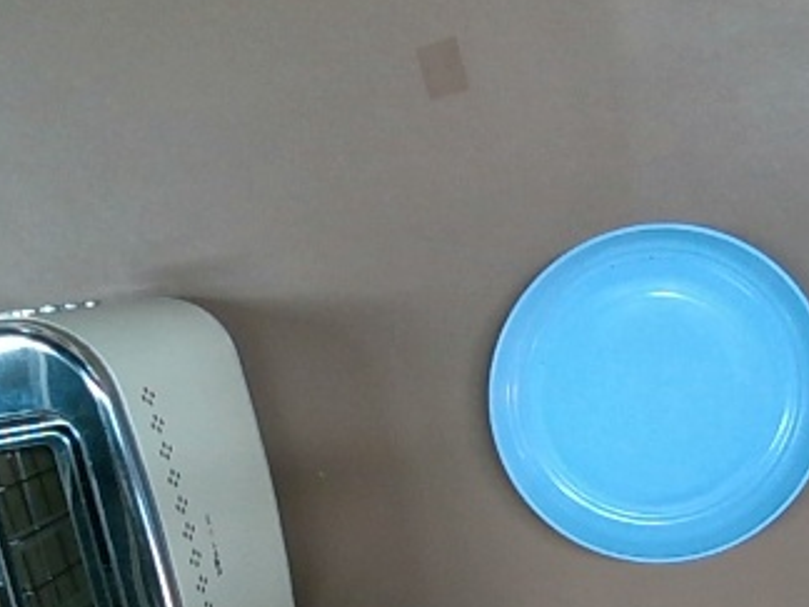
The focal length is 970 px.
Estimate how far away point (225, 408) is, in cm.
53.3
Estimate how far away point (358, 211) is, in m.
0.569
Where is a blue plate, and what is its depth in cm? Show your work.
Position in the image: (662, 393)
Edges: (661, 226), (661, 560)
Span in the image = 560 - 226 = 334 px
Real span ~ 19.8 cm
Distance from the camera = focal length * real span / span in the image = 970 * 19.8 / 334 = 57.5 cm
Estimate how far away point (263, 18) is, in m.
0.549
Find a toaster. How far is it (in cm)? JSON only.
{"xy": [86, 430], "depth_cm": 41.1}
